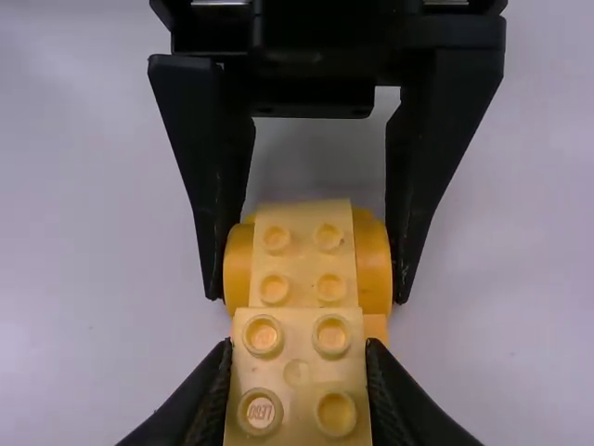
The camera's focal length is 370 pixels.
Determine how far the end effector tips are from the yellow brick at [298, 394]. I'd put it at 0.4 in.
